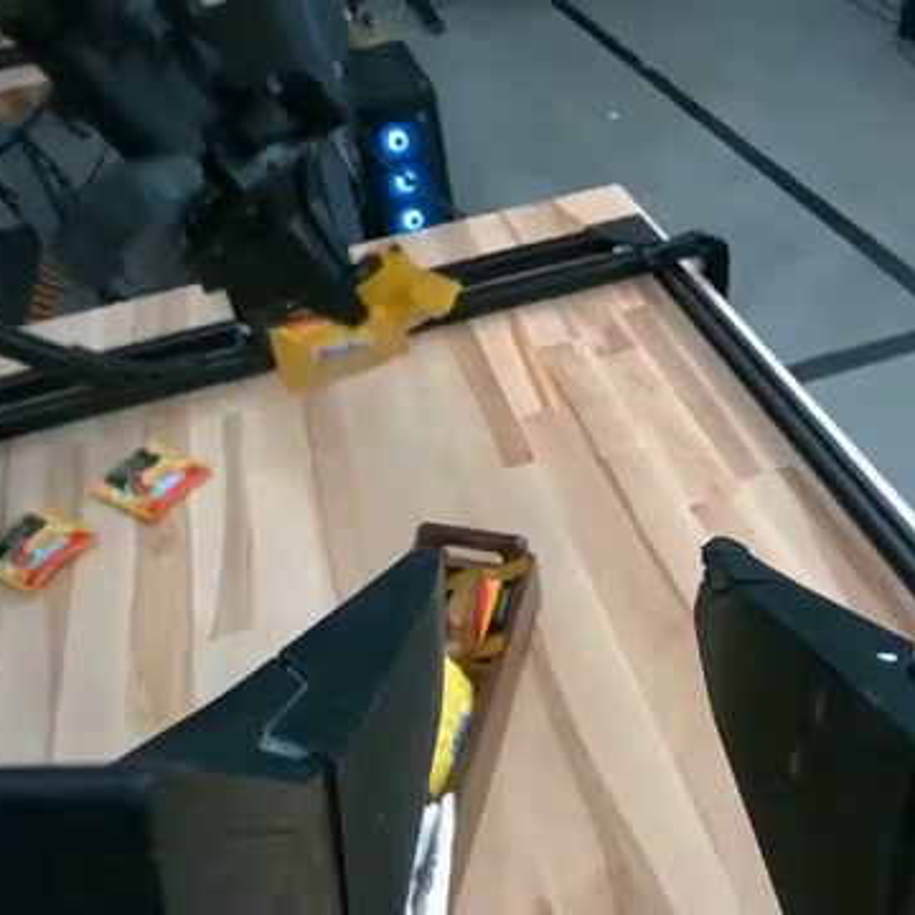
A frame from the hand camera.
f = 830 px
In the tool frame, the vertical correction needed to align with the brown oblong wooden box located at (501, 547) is 18 cm down.
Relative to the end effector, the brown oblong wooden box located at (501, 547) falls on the left.
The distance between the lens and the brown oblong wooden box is 51 cm.
